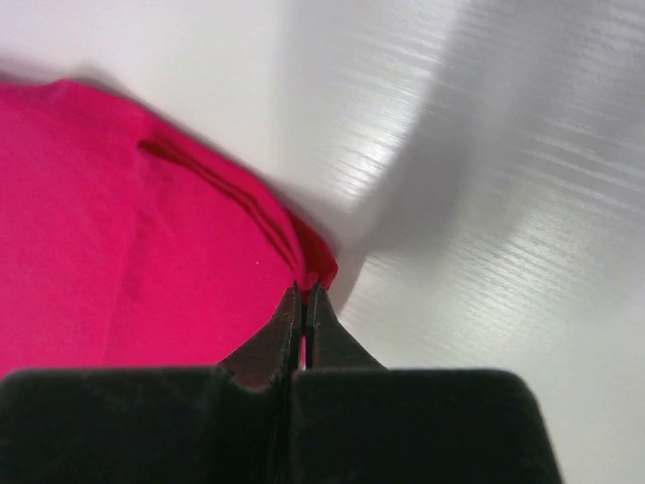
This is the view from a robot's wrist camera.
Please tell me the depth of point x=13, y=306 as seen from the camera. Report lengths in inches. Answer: 9.9
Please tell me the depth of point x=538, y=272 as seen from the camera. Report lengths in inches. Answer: 5.1
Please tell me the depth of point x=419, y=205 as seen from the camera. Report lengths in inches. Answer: 5.3
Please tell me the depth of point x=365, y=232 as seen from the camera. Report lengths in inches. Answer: 5.9
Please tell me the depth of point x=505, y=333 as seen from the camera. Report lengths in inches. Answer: 5.8
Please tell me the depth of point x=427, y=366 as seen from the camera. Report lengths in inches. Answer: 6.7
